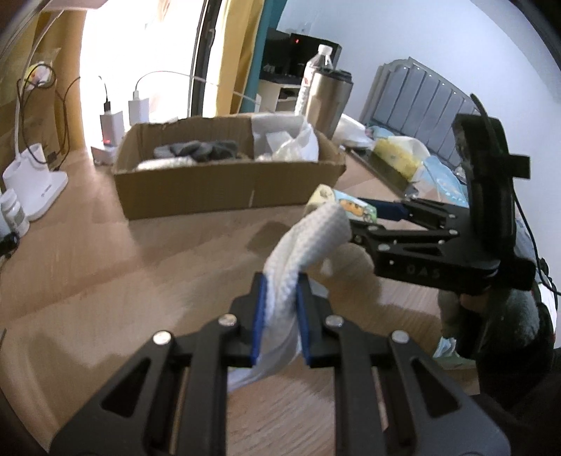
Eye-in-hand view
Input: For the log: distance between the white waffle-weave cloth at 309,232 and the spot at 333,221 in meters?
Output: 0.016
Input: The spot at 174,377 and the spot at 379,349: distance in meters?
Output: 0.074
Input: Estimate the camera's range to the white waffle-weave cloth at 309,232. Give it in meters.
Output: 0.123
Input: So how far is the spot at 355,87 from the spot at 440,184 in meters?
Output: 1.249
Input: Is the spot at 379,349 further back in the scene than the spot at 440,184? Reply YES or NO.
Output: NO.
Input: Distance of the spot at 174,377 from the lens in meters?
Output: 0.055
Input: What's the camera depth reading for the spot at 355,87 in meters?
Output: 1.706
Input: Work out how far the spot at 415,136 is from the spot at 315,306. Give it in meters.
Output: 2.421
